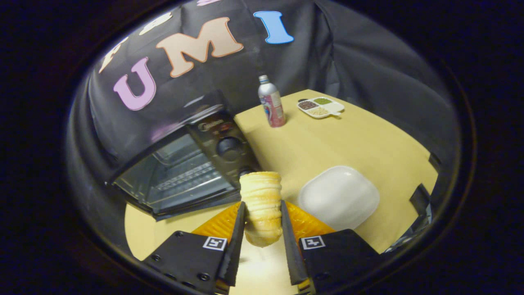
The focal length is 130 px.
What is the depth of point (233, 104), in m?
0.629
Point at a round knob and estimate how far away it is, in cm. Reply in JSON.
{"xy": [230, 144], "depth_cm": 16.6}
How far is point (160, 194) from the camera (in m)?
0.285
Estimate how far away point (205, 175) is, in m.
0.309
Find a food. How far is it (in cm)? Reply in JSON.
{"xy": [260, 187], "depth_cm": 13.1}
